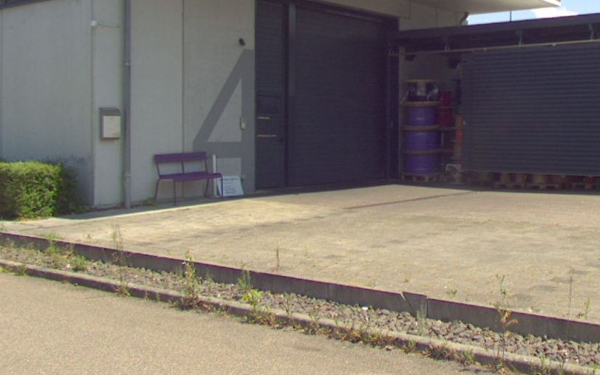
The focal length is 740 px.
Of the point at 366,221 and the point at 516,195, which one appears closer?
the point at 366,221

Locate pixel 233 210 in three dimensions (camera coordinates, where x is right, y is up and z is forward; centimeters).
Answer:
(-107, -36, 1242)

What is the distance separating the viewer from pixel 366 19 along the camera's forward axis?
18368 millimetres

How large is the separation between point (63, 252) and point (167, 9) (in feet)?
19.8

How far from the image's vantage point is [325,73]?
57.3ft

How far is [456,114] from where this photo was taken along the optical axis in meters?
20.9

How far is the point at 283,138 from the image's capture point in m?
16.4

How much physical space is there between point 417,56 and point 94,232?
1165 centimetres

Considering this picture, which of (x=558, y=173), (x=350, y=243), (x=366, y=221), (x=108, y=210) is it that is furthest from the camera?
(x=558, y=173)

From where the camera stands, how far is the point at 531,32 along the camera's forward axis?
54.3 ft

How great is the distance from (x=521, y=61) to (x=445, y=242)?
8605 millimetres

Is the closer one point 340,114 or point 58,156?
point 58,156

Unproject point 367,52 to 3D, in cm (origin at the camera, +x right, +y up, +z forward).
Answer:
(175, 337, 1856)

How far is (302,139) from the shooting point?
1702cm

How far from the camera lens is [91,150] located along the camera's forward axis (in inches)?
499

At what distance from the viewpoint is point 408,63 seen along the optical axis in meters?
19.3

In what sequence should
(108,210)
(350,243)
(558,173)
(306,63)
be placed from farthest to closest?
(306,63)
(558,173)
(108,210)
(350,243)

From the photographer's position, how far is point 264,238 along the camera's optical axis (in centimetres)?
940

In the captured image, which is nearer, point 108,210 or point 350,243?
point 350,243

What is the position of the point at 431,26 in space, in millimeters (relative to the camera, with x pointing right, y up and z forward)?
(3672, 4341, 20000)

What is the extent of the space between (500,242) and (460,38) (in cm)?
1034

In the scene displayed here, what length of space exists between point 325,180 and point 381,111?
8.97ft

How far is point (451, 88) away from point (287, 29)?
6595 mm
